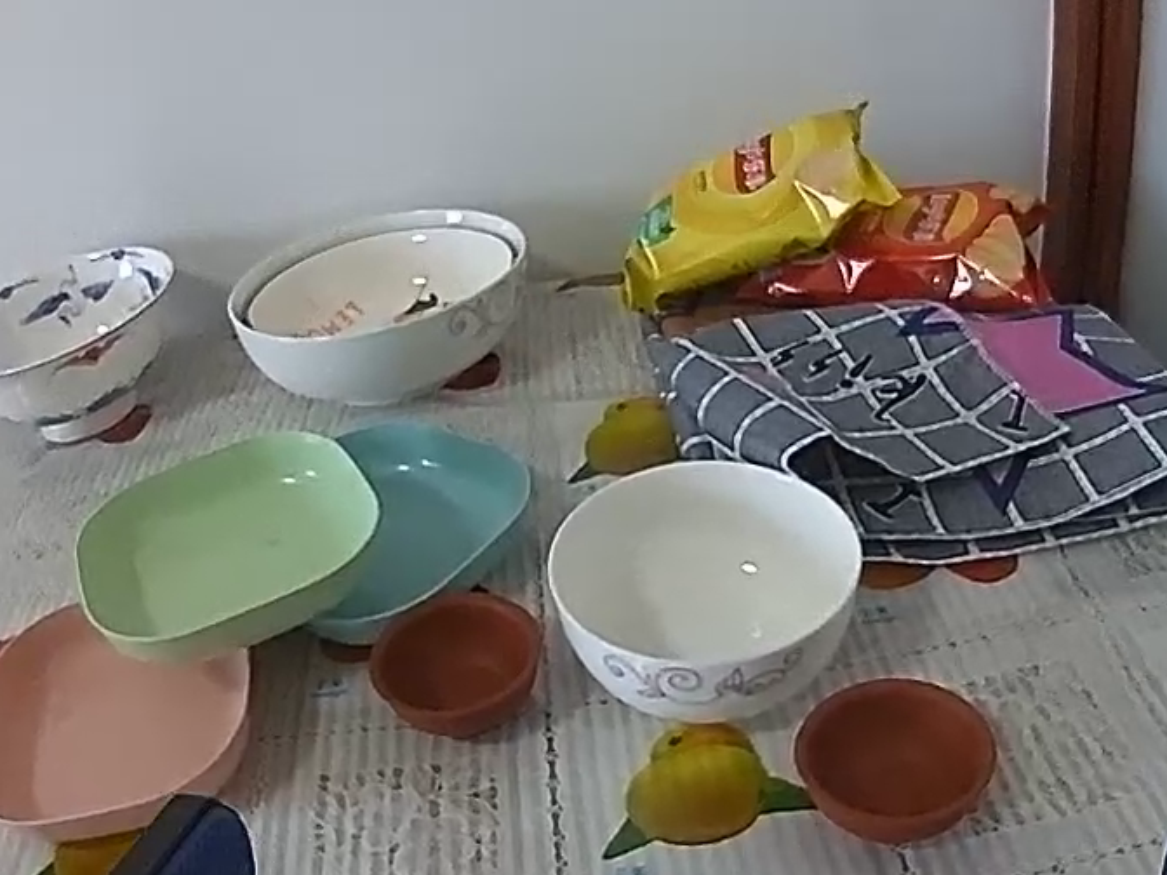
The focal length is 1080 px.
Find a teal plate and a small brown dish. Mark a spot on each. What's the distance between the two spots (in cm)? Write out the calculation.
Teal plate: at (451, 498), depth ≈ 55.2 cm
Small brown dish: at (896, 757), depth ≈ 39.0 cm
Difference in the image plane ≈ 22.7 cm
Depth difference = 55.2 − 39.0 = 16.2 cm
Straight-line distance = √(difference in the image plane² + depth difference²) = √(22.7² + 16.2²) = 27.9 cm
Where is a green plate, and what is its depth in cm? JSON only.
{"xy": [220, 552], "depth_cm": 48.2}
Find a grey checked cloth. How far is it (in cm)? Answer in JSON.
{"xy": [964, 435], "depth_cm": 53.5}
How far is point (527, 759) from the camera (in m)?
0.420
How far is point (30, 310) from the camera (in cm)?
67.4
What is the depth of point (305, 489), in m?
0.501
